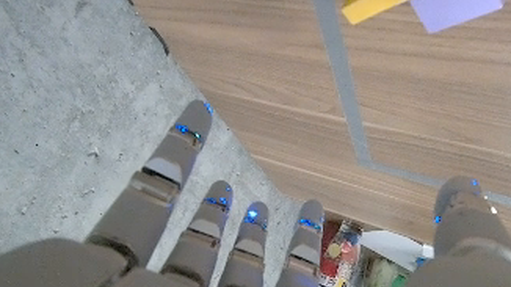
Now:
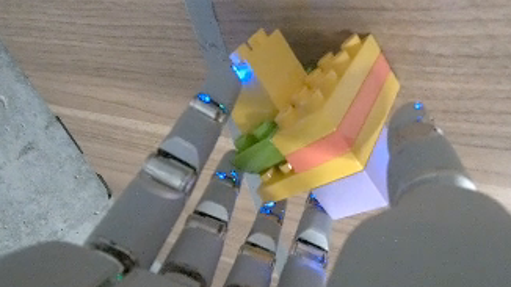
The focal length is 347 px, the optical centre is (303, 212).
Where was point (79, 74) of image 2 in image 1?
out of view
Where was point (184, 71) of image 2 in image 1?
out of view
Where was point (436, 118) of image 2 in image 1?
out of view
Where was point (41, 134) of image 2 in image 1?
out of view
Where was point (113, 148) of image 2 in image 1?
out of view
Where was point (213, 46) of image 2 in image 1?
out of view
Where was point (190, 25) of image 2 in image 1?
out of view
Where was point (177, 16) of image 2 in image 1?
out of view
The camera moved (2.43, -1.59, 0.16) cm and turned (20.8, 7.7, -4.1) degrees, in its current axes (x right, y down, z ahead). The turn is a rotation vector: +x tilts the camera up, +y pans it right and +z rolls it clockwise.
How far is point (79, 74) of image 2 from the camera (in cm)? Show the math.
In image 1: out of view, so can't triangulate
Depth ~ 27.8 cm
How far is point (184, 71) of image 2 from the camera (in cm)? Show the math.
In image 1: out of view, so can't triangulate
Depth ~ 23.0 cm
